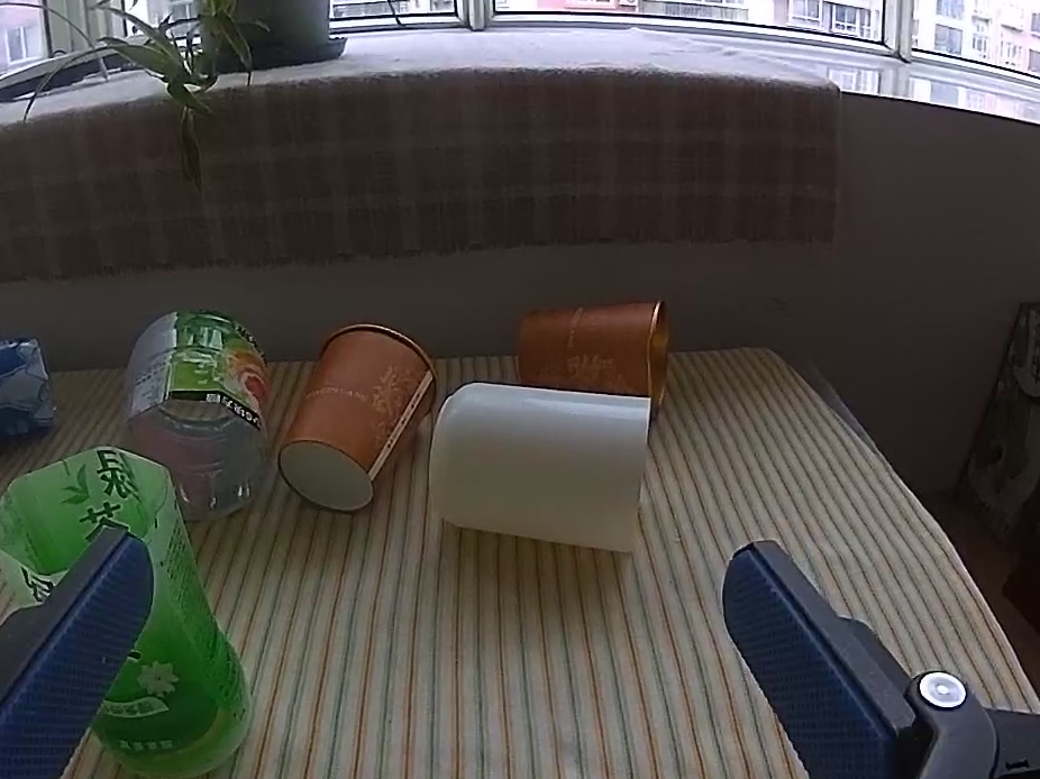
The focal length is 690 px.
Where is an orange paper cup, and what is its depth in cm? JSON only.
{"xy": [358, 418], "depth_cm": 34.5}
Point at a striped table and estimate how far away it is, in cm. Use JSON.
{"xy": [483, 699], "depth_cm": 25.0}
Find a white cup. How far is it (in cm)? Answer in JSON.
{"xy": [539, 466], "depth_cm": 29.8}
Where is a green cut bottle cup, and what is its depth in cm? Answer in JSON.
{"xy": [182, 640], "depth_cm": 19.5}
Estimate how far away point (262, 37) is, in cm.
55.6
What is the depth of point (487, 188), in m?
0.493
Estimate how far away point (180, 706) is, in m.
0.198
